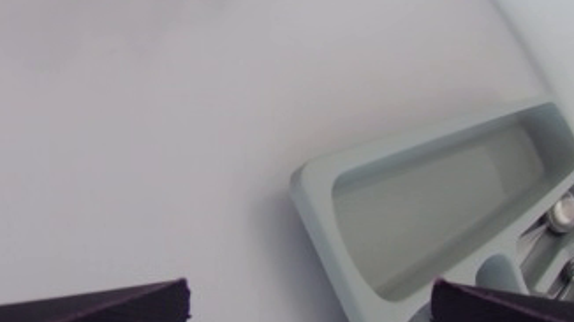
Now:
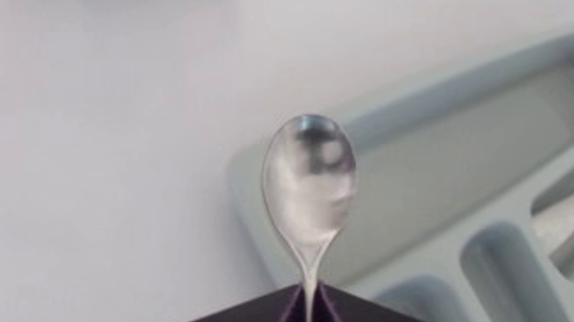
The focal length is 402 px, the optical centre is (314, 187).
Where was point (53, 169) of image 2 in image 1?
[75, 126]
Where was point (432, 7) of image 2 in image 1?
[430, 51]
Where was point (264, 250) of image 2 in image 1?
[341, 258]
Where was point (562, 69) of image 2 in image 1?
[515, 129]
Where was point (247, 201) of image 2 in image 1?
[327, 208]
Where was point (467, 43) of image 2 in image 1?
[454, 90]
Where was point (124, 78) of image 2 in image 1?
[164, 38]
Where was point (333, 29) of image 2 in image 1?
[359, 49]
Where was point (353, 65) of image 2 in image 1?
[375, 90]
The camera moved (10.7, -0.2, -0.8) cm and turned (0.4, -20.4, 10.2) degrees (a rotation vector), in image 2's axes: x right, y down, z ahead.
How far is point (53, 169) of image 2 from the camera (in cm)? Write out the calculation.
Same point in image 1: (75, 126)
Lens distortion: too large to triangulate
Depth by eye ≈ 21.0 cm
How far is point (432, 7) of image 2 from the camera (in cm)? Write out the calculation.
Same point in image 1: (430, 51)
Lens distortion: too large to triangulate
Depth by eye ≈ 32.2 cm
